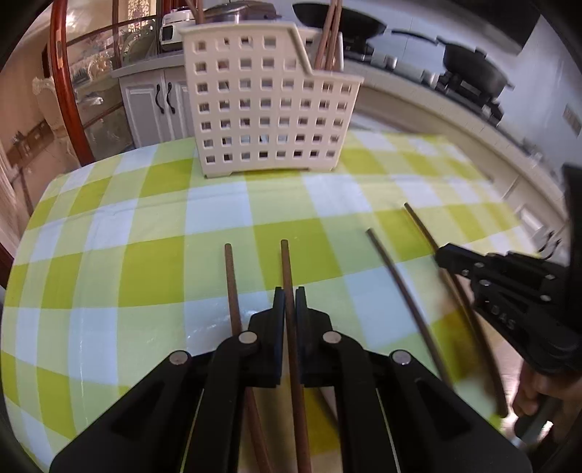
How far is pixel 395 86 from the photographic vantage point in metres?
0.34

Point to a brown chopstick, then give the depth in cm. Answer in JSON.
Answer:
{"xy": [286, 265], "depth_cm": 15.7}

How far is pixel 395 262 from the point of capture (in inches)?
6.77

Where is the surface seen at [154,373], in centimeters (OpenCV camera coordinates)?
(-4.6, 4.6, 5.6)

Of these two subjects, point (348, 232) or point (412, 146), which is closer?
point (348, 232)

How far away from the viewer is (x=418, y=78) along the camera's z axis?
387 mm

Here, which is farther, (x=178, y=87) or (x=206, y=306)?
(x=178, y=87)

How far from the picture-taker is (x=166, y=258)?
0.15 m

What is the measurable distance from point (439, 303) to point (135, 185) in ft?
1.05

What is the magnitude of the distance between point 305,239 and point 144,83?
3.101 feet

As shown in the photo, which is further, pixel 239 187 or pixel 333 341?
pixel 239 187

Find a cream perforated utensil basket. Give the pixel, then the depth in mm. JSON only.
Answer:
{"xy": [269, 106], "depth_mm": 162}

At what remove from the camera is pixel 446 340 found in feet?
0.43

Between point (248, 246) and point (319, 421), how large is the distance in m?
0.13

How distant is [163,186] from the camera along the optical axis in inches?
7.90

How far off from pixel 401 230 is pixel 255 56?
195 mm

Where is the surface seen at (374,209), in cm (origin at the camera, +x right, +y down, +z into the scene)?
(8.2, -2.9, 20.7)

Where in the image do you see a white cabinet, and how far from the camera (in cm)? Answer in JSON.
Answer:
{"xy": [152, 106], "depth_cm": 66.2}

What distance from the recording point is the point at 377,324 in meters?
0.14

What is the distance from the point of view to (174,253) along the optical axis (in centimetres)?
15.7
